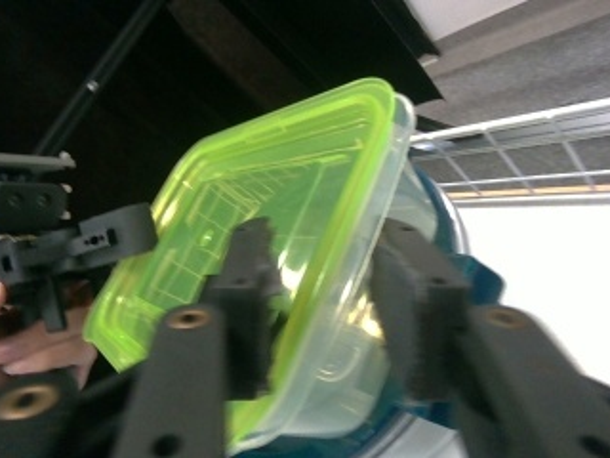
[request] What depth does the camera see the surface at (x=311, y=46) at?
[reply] approx. 1.45 m
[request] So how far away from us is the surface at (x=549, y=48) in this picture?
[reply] approx. 1.45 m
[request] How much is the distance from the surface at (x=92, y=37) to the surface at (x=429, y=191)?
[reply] approx. 1.23 m
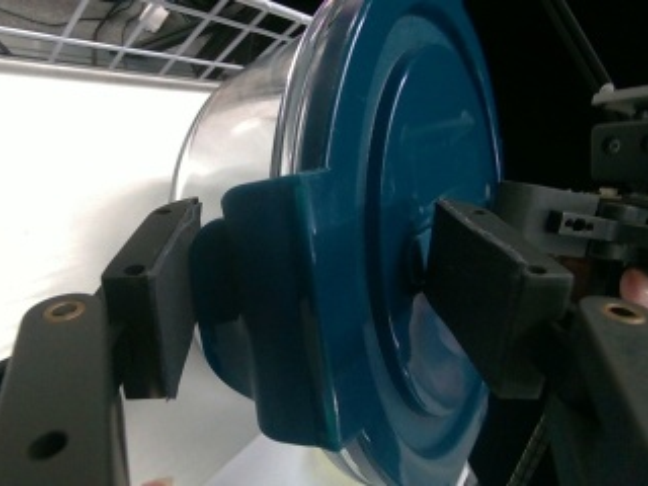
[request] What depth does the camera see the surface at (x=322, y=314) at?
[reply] approx. 0.09 m
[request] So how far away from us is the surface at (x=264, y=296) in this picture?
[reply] approx. 0.09 m
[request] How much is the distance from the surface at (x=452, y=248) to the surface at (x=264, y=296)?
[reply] approx. 0.05 m
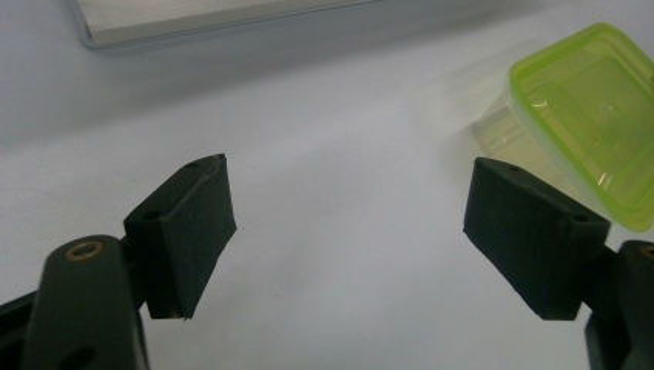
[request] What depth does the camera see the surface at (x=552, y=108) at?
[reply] approx. 0.19 m
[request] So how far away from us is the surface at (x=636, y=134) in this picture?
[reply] approx. 0.20 m
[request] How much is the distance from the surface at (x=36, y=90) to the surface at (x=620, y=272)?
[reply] approx. 0.23 m
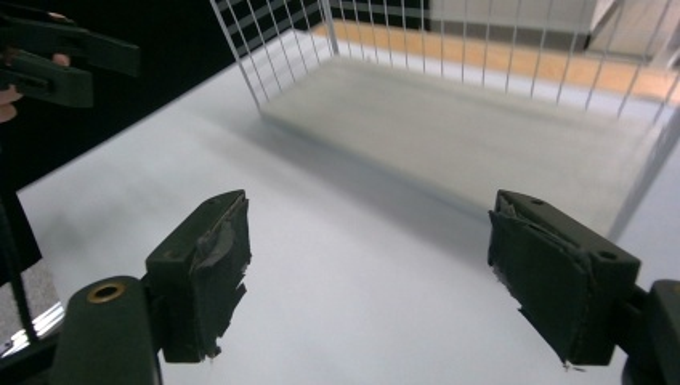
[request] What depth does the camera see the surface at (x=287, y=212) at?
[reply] approx. 0.34 m
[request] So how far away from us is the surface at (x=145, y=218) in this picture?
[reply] approx. 0.37 m
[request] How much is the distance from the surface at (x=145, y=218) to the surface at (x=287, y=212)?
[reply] approx. 0.16 m
